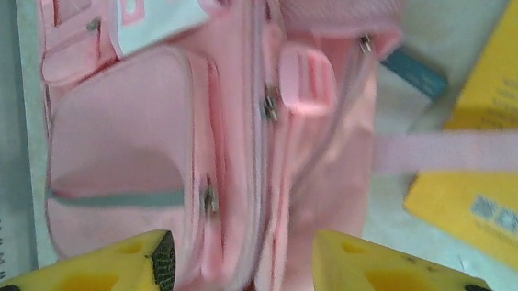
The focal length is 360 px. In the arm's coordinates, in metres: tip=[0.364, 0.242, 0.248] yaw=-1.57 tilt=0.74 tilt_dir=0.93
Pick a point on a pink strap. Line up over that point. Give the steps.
Pink strap: at (442, 153)
Where the gripper would land: (404, 152)
Offset right in the image: about 0.024 m
Offset up in the image: about 0.001 m
Image right, in the arm's axes = (cos(yaw), sin(yaw)) = (cos(-1.57), sin(-1.57)) = (0.001, -1.000)
Image up, in the arm's axes = (-sin(yaw), cos(yaw)) = (1.000, 0.001)
Move = offset right * image right + offset up * image up = 0.024 * (0.001, -1.000) + 0.001 * (1.000, 0.001) = (0.001, -0.024) m
Target = tip + move = (0.364, 0.242) + (0.001, -0.024) = (0.365, 0.218) m
Length of the move = sqrt(0.001^2 + (-0.024)^2) = 0.024 m
Already lined up (within 0.02 m)? 0.024 >= 0.02, so no
